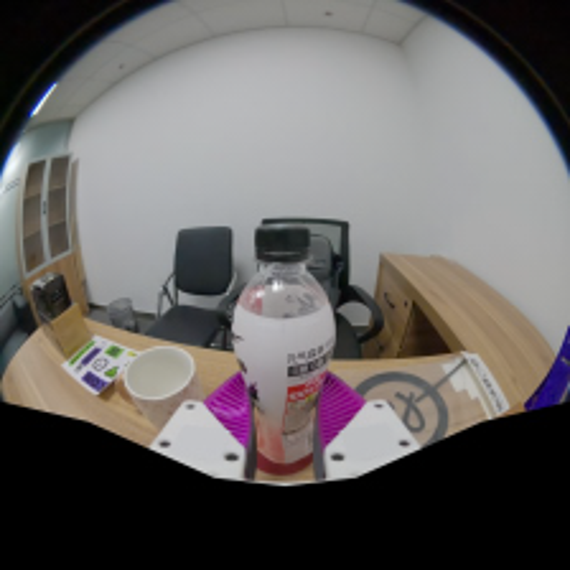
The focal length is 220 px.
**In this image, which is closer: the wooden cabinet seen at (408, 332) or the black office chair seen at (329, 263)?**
The wooden cabinet is closer to the camera.

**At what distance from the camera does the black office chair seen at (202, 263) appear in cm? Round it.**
121cm from the camera.

